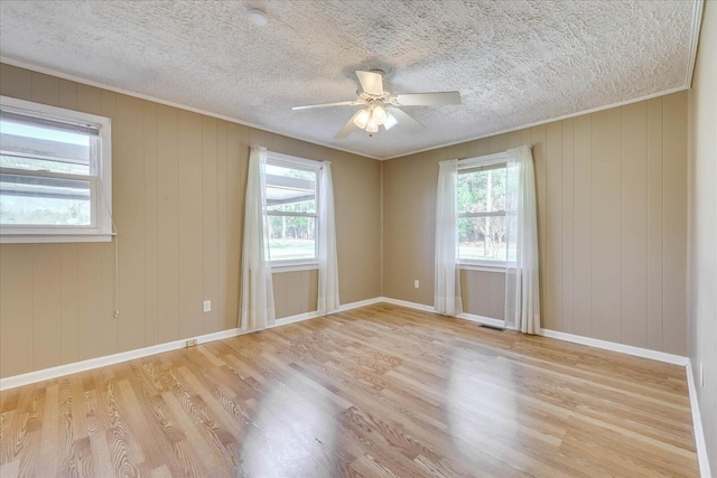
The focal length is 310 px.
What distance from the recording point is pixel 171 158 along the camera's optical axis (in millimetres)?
3240

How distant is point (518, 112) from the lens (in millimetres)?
3408

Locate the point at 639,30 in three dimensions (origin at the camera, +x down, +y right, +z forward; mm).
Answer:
(-1354, 1823, 2008)

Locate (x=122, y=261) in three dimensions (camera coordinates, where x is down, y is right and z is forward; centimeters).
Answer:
(21, -225, 295)

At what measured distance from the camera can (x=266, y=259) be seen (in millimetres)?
3842

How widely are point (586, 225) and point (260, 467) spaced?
12.3 ft

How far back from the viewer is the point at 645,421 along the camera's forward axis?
199cm

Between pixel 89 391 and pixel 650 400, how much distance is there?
4.19 m

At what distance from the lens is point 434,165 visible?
479 centimetres

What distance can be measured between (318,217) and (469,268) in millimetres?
2294

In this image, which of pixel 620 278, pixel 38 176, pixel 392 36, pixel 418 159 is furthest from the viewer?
pixel 418 159

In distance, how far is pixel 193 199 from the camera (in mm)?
3402

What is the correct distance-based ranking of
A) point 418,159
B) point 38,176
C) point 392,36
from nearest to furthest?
point 392,36, point 38,176, point 418,159

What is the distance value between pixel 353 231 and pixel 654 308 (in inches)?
147

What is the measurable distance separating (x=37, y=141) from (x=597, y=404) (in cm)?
482

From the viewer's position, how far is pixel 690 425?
6.32 ft

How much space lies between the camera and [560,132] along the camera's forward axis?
357cm

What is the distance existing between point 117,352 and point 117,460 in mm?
1603

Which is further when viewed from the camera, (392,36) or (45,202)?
(45,202)

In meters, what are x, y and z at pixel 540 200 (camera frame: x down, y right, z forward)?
(-0.46, 2.20, 3.73)

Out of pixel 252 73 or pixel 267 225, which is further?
pixel 267 225

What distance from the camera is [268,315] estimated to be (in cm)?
389

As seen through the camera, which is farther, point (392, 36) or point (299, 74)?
point (299, 74)
